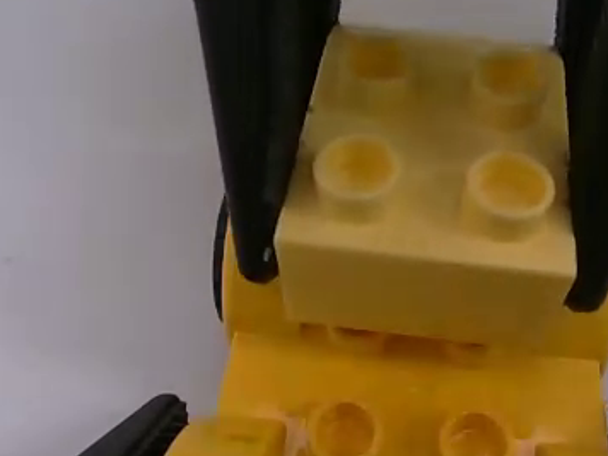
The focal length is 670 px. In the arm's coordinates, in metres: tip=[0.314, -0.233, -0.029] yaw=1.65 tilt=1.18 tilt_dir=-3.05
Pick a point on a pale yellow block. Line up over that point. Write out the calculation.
Pale yellow block: at (424, 181)
Where the gripper would land: (398, 427)
Error right in the picture ≈ 0.004 m
Error up in the picture ≈ 0.013 m
Picture right, in the arm's axes = (cos(yaw), sin(yaw)) = (cos(1.65), sin(1.65)) = (-0.079, 0.997)
Picture up, in the arm's axes = (-sin(yaw), cos(yaw)) = (-0.997, -0.079)
Move = error right × picture right + error up × picture up = 0.004 × (-0.079, 0.997) + 0.013 × (-0.997, -0.079) = (-0.013, 0.003) m
Target = tip + move = (0.314, -0.233) + (-0.013, 0.003) = (0.301, -0.230) m
Distance to move = √((-0.013)² + 0.003²) = 0.013 m
Lined up before moving (within 0.02 m)? 0.013 < 0.02, so yes
